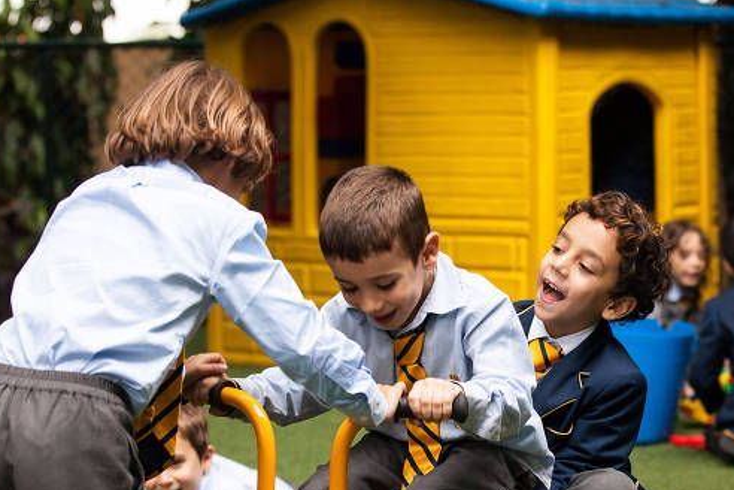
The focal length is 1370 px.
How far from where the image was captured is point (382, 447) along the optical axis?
2871 millimetres

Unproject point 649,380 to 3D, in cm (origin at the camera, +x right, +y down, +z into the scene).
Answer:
(113, 54, 546)

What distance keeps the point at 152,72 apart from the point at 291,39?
2.62 m

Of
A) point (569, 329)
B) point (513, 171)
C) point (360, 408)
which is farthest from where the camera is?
point (513, 171)

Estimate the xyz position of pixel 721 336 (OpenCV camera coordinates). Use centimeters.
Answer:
(138, 36, 530)

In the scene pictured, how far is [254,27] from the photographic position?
24.5 feet

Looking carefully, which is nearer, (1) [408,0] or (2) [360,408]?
(2) [360,408]

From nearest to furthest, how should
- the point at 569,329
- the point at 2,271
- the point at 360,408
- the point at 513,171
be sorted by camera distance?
the point at 360,408 < the point at 569,329 < the point at 513,171 < the point at 2,271

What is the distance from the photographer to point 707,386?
17.6 feet

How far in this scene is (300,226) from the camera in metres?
7.33

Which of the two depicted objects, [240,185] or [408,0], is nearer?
[240,185]

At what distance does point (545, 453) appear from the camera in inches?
108

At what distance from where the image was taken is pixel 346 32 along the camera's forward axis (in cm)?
817

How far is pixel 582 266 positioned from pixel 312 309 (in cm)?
84

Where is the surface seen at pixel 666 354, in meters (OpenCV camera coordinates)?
(1.19, 0.44, 5.42)

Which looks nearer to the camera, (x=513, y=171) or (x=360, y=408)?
(x=360, y=408)

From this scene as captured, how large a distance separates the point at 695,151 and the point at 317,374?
5133 mm

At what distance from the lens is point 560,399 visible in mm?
2946

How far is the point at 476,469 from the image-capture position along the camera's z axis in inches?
103

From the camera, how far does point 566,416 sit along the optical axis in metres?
2.94

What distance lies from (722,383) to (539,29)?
1.86 metres

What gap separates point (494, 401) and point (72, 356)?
2.47 ft

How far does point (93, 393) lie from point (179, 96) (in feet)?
1.93
